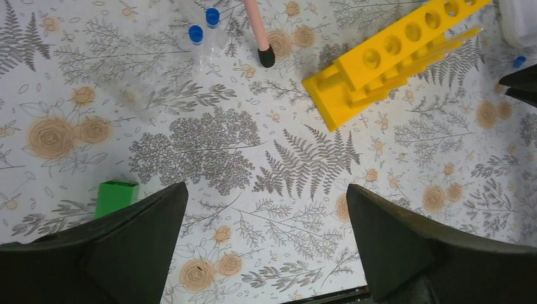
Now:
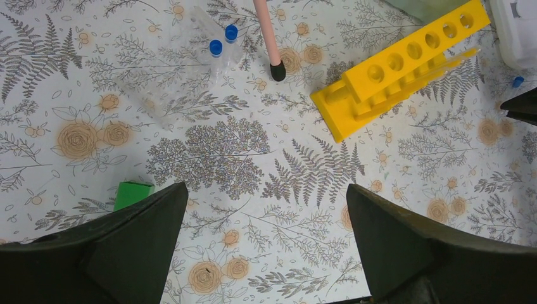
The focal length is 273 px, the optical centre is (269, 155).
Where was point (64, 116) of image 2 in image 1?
[35, 113]
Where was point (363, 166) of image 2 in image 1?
[358, 155]
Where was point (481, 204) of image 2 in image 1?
[477, 189]
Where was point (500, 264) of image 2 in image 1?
on the gripper
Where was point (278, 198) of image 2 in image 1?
[270, 192]
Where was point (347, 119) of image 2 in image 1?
[342, 106]
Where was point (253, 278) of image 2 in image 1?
[247, 273]
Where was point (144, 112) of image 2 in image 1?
[122, 105]
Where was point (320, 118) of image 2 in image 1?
[313, 106]
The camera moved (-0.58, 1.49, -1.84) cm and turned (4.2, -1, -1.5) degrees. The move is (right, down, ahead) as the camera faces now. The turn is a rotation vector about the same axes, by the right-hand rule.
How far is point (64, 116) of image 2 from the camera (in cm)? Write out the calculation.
Same point in image 1: (35, 113)
Lens distortion: small
With the camera's turn undone = (35, 113) rotated by (-4.2, 1, 1.5) degrees = (46, 128)
Disparity in x = 46 - 64 = -18 px
Pixels from centre = 46 - 269 = -223 px
Depth = (focal length * move right - pixels from centre * move ahead) / disparity = (273 * (-0.58) - (-223) * (-1.84)) / (-18) = (-158.34 - 410.32) / (-18) = -568.66 / (-18) = 31.6 cm
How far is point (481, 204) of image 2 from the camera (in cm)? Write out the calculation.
Same point in image 1: (477, 189)
Lens distortion: small
With the camera's turn undone = (477, 189) rotated by (-4.2, 1, 1.5) degrees = (486, 216)
Disparity in y = 216 - 204 = 12 px
Pixels from centre = 216 - 155 = 61 px
Depth = (focal length * move down - pixels from centre * move ahead) / disparity = (273 * 1.49 - 61 * (-1.84)) / 12 = (406.77 - (-112.24)) / 12 = 519.01 / 12 = 43.3 cm
